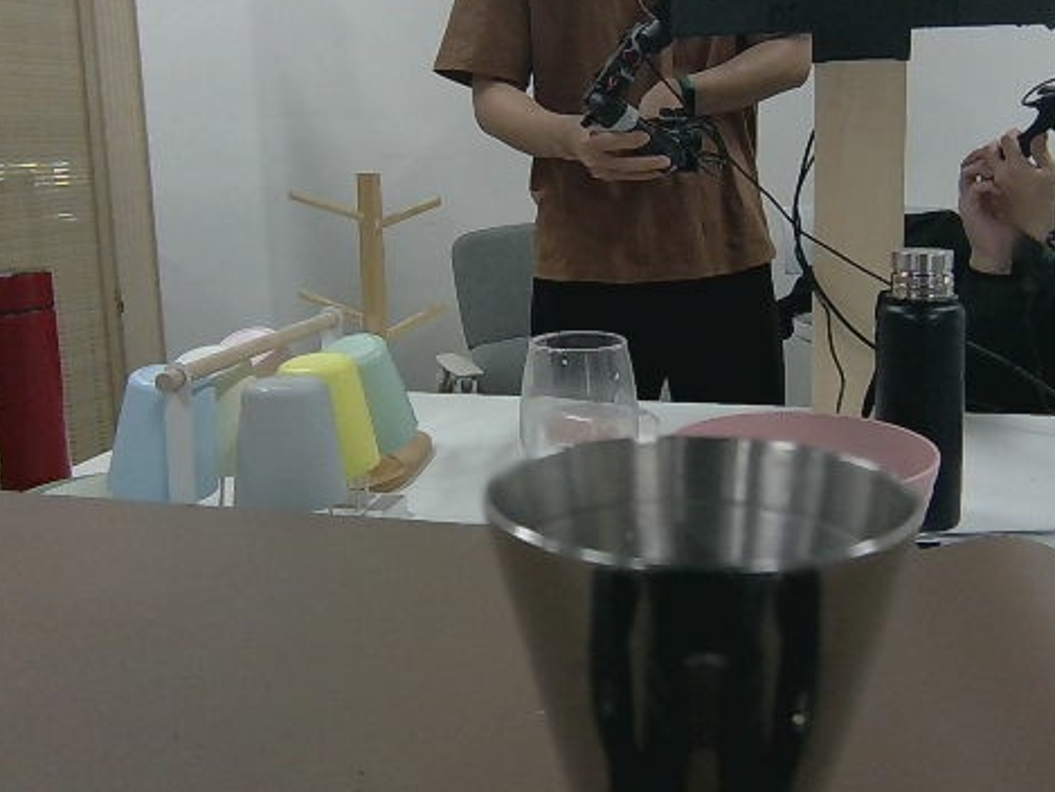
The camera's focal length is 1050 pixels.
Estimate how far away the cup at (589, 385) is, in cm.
65.0
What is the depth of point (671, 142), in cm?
132.7
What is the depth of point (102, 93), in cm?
186.6
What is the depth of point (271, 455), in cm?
68.7
